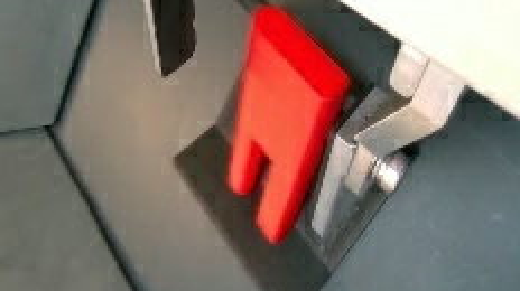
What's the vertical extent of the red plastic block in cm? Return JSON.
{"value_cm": 8.1}

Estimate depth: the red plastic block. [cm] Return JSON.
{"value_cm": 16.2}

